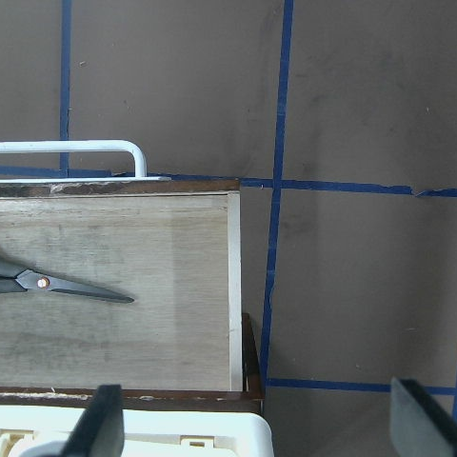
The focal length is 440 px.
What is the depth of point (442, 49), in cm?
47.9
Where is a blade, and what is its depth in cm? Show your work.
Pixel: (31, 280)
Edge pixels: (17, 277), (127, 296)
Size in pixels = √((127 − 17)² + (296 − 277)²) = 112 px
Actual size ≈ 9.8 cm
Distance from the camera = focal length × actual size ÷ size in pixels = 440 × 9.8 ÷ 112 = 38.5 cm
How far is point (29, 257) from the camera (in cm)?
39.4
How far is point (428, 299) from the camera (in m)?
0.515
